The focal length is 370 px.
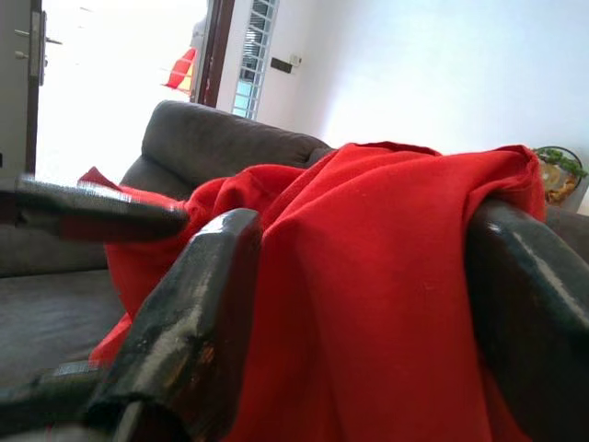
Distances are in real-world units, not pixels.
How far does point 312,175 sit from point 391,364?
0.084 meters

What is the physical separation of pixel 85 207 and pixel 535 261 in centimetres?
14.0

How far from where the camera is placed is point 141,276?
165 mm

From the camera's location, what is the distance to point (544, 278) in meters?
0.060

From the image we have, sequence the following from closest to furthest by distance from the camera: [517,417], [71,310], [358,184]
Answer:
[517,417], [358,184], [71,310]

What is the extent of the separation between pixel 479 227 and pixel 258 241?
4.9cm

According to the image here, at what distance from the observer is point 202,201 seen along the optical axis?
0.561 ft

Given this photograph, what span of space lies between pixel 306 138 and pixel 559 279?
76.7 centimetres

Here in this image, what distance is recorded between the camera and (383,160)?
107mm

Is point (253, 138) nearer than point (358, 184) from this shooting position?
No

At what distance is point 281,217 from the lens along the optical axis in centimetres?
10.1

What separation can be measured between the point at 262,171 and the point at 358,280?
100 millimetres

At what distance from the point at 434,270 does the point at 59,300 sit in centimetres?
95.5

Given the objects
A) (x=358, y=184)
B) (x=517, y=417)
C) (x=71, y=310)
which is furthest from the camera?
(x=71, y=310)

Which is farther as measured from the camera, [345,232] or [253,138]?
[253,138]

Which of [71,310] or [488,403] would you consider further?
[71,310]

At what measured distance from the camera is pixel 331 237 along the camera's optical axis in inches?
3.37

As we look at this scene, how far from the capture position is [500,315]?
0.224ft

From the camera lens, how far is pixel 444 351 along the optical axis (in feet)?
0.234

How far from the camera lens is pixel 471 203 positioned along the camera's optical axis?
0.252 feet

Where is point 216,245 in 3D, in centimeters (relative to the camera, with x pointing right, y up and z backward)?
(-1.5, -0.6, -7.1)

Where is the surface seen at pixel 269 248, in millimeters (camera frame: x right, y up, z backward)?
(-7, -8, -95)

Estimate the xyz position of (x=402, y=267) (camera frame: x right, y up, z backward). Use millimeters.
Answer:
(22, -11, -77)
